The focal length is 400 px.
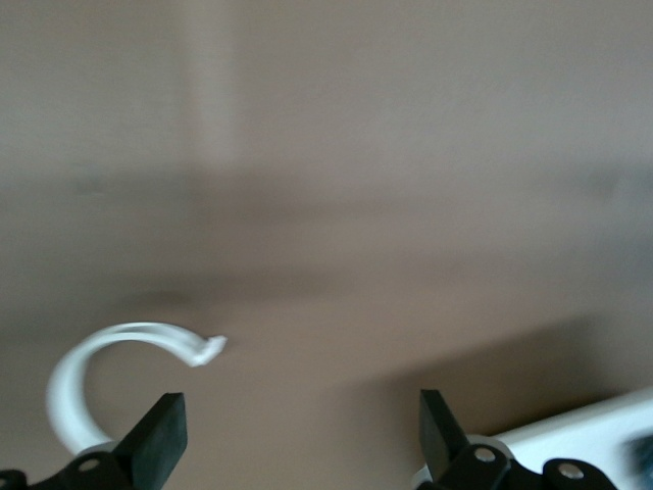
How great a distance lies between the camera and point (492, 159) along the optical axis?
0.375 m

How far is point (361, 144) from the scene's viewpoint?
1.194 feet

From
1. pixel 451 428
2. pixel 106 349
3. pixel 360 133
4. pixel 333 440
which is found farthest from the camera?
pixel 333 440

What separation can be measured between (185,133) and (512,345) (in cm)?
39.2

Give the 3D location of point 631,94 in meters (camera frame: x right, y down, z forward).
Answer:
(0.283, -0.145, 0.368)

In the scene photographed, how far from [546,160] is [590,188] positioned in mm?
55

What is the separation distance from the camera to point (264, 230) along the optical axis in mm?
377

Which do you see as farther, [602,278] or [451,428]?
[602,278]

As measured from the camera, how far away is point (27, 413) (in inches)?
16.04

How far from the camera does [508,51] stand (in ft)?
1.157

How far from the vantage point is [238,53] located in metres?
0.339

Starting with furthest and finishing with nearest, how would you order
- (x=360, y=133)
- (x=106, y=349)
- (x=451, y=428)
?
(x=106, y=349) → (x=360, y=133) → (x=451, y=428)

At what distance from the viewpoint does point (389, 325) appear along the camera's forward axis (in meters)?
0.408

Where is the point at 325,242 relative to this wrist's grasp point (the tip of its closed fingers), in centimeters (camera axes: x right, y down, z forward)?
(0.7, -6.9, 21.9)

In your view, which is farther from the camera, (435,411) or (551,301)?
(551,301)

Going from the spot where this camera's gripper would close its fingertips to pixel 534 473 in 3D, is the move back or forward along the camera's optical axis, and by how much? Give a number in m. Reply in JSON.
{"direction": "back", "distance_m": 0.061}

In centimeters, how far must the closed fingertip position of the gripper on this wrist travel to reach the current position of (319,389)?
27.2

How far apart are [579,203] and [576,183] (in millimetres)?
21

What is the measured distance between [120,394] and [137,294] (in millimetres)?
114

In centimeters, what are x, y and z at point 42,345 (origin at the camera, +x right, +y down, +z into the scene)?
(-28.7, 9.6, 39.1)

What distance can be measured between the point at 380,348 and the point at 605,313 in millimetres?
246

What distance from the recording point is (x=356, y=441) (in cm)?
44.0

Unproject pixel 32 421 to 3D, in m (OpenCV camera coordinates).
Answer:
(-0.311, 0.179, 0.410)

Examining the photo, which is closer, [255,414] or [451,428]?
[451,428]

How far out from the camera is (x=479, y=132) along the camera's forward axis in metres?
0.368

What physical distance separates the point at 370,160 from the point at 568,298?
0.841ft

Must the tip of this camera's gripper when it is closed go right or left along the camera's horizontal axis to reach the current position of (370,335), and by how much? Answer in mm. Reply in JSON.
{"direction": "right", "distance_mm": 53}
